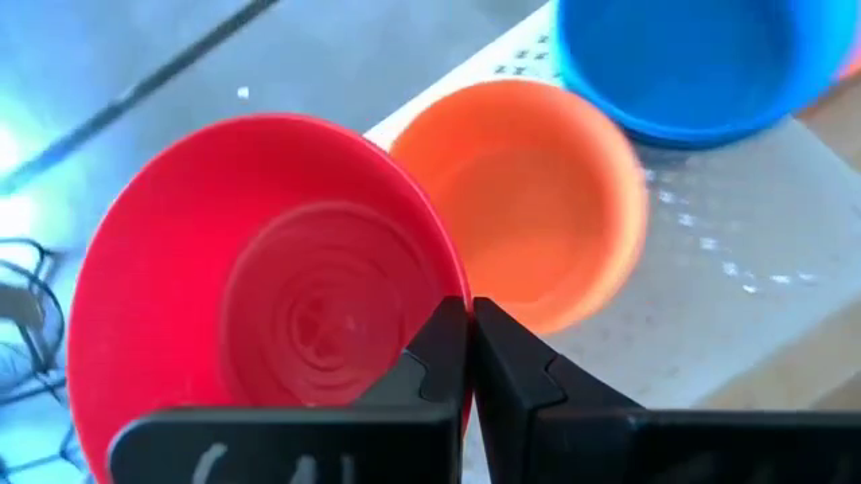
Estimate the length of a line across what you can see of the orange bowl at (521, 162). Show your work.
Actual size: about 12.0 cm
Edge pixels: (473, 86), (603, 305)
Apparent size = sqrt((603 - 473)^2 + (305 - 86)^2) = 255 px
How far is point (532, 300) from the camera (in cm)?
22.3
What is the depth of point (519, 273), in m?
0.230
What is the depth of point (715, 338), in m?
0.349
